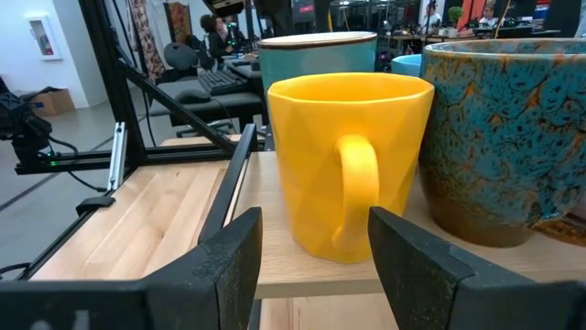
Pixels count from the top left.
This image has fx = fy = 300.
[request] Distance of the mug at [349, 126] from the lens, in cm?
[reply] 13.1 cm
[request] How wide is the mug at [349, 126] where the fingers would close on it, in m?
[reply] 0.073 m
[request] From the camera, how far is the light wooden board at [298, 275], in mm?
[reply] 170 mm
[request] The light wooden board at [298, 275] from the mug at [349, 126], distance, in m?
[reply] 0.091 m
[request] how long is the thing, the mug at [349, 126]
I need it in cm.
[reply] 11.9 cm
